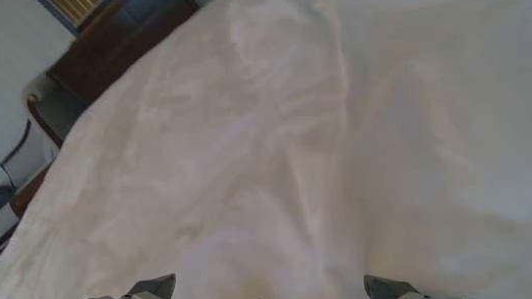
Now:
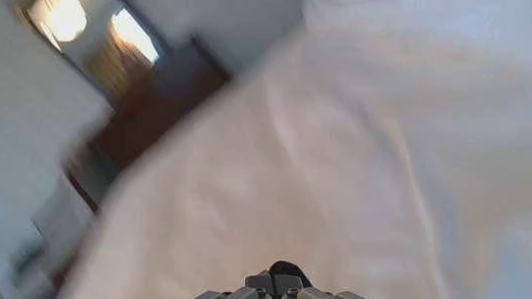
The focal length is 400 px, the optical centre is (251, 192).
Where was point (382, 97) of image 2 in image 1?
out of view
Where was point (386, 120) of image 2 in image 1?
[328, 9]
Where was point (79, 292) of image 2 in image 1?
[40, 207]
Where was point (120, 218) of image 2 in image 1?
[81, 139]
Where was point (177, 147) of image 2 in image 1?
[139, 70]
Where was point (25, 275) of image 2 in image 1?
out of view
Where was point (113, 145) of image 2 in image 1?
[78, 80]
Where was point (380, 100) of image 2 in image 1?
out of view
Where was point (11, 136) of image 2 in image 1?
out of view
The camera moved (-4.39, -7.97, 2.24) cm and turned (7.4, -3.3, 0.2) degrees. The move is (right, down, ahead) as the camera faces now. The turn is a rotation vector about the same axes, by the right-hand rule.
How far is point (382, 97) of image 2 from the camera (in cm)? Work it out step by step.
Same point in image 1: out of view, so can't triangulate
Depth ≈ 57.9 cm
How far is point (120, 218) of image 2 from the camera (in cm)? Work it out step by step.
Same point in image 1: (81, 139)
Lens distortion: small
With the camera's turn undone = (81, 139) rotated by (-7.4, 3.3, -0.2) degrees = (109, 192)
Disparity in y = 192 − 218 = -26 px
Pixels from centre = 192 − 192 = 0 px
Depth = (focal length × move down − pixels from centre × move ahead) ÷ disparity = (400 × (-7.97) − 0 × 2.24) ÷ (-26) = (-3188 − 0) ÷ (-26) = -3188 ÷ (-26) = 122.6 cm
